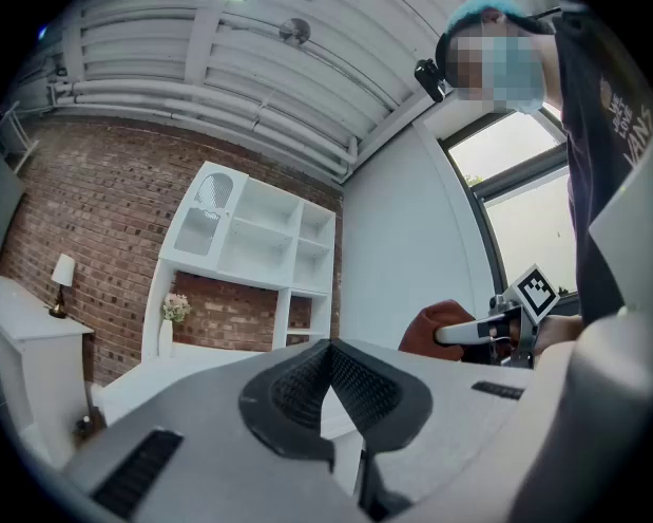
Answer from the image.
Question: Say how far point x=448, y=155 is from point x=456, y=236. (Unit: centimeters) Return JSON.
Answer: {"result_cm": 91}

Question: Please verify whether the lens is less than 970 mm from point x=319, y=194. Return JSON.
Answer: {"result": false}

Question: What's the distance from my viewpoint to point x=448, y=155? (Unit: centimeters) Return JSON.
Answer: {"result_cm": 105}

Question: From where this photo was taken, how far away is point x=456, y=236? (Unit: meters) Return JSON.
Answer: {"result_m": 0.75}

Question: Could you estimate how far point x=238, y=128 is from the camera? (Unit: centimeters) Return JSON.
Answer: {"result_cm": 110}

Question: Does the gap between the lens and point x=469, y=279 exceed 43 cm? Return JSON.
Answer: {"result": true}

